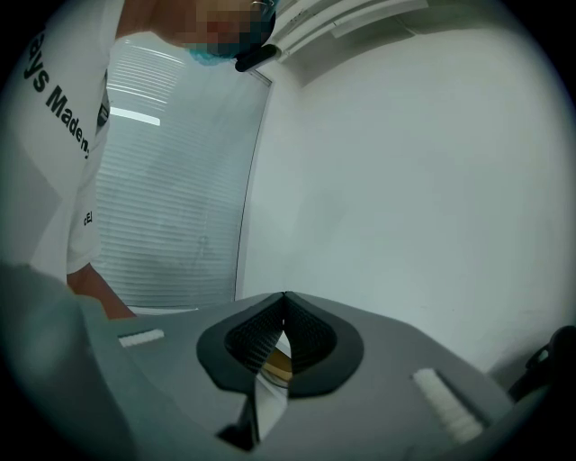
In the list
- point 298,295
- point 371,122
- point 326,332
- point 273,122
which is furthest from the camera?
point 273,122

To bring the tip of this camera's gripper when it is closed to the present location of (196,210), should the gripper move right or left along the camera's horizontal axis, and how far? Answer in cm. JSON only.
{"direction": "left", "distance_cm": 38.2}

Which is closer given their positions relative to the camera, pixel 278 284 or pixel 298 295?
pixel 298 295

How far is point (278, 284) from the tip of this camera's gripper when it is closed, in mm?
600

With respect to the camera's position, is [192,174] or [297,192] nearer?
[192,174]

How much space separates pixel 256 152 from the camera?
65.9 cm

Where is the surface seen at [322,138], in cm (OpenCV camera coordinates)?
(19.2, -50.4, 66.5)

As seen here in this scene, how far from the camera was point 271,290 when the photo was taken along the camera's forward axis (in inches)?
24.72

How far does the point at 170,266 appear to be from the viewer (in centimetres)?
44.5

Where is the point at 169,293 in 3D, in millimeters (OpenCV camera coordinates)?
(-489, 267, 424)

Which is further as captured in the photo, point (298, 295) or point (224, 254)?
point (224, 254)

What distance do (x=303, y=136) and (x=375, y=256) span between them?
0.788 m

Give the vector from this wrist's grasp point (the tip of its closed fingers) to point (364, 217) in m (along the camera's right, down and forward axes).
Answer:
(0.298, -0.096, 0.376)

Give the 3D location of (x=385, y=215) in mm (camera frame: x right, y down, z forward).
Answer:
(353, -47, 430)

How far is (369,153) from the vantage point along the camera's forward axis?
19.30 inches

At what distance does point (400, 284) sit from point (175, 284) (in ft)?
2.789

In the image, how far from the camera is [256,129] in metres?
0.665

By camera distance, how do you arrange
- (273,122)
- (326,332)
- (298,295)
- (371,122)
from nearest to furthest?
(326,332) < (298,295) < (371,122) < (273,122)

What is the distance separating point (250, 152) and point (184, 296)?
751mm

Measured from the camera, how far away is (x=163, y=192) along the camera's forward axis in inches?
16.84

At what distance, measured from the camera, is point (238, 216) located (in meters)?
0.613

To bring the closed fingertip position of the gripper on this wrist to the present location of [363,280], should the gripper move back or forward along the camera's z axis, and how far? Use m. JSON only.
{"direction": "forward", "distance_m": 0.342}

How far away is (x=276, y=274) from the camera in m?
0.655

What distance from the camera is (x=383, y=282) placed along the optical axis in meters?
0.399

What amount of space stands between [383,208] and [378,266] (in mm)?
213

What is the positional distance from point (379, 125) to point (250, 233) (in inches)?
30.78

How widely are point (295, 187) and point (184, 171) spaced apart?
556mm
